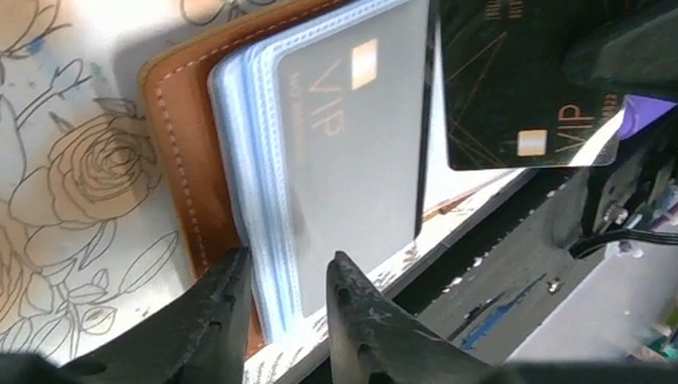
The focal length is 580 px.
Answer this for the image: the spot at pixel [269, 361] closer to the camera than the spot at pixel [563, 339]? Yes or no?

yes

Estimate the real-world distance between the spot at pixel [590, 130] and the spot at pixel [395, 98].

roughly 0.072 m

The spot at pixel [148, 344] and the spot at pixel [590, 130]: which is further from the camera?

the spot at pixel [590, 130]

What's the z-distance of the spot at pixel [402, 74] from the camera?

roughly 0.159 m

